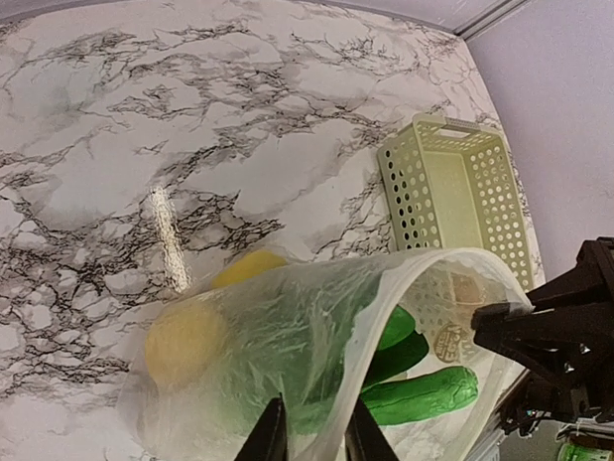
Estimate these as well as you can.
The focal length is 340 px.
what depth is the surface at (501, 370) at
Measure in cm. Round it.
Looks like 17 centimetres.
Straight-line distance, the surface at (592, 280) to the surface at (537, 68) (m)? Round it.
About 0.63 metres apart.
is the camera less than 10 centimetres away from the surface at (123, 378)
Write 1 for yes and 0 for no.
0
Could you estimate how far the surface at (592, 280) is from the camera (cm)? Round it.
13 centimetres.
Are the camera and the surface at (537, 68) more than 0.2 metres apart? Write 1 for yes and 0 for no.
1
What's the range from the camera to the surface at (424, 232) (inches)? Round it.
The camera is 14 inches from the surface at (424, 232).
